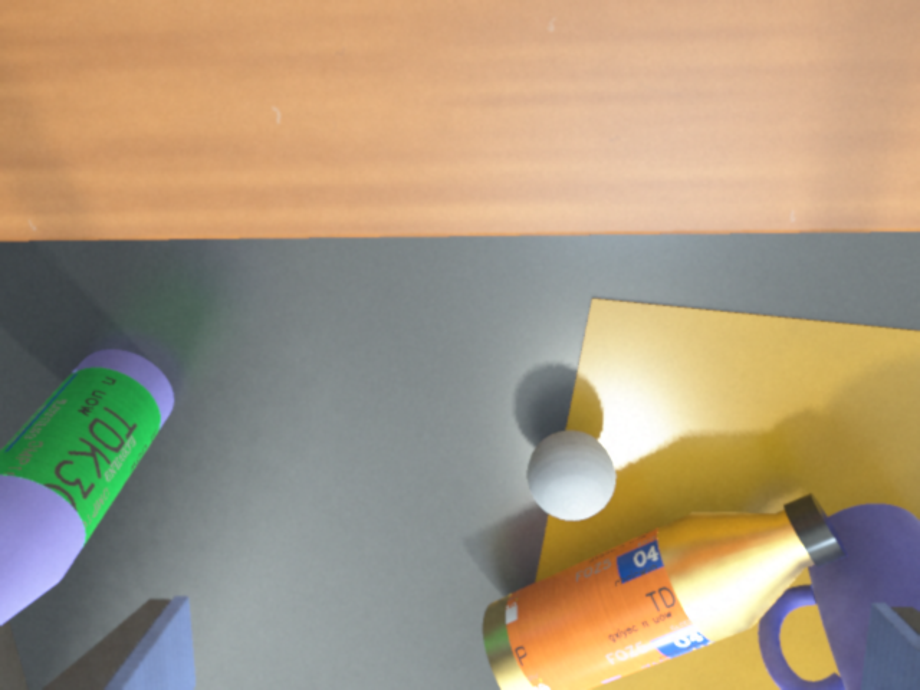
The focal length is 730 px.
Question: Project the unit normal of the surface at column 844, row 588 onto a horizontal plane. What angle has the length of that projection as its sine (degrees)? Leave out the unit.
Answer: 85

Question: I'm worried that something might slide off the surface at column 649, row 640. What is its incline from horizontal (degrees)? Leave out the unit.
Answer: 13

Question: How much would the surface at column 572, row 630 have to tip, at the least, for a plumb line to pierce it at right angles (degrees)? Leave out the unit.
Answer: 49

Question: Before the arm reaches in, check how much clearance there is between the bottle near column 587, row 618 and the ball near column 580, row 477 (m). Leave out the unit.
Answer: 0.035

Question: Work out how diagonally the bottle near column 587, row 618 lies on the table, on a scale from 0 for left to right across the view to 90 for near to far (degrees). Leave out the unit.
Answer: 38

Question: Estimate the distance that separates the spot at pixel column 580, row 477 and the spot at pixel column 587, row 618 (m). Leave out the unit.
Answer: 0.081

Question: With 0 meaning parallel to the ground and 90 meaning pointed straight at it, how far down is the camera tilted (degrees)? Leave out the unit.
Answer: 58

